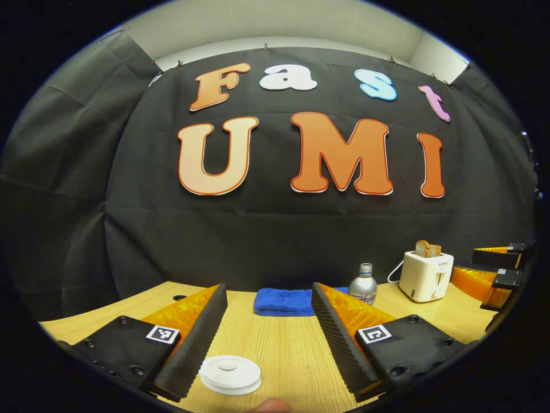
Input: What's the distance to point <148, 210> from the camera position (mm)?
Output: 599 mm from the camera.
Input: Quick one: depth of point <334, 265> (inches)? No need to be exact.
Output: Somewhere near 23 in.
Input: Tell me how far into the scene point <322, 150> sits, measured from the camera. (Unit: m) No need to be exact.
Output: Roughly 0.58 m from the viewpoint.
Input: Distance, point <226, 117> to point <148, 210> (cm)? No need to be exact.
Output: 52 cm or so.
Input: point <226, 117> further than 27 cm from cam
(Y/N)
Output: Y.
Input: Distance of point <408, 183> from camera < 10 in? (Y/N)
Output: N.
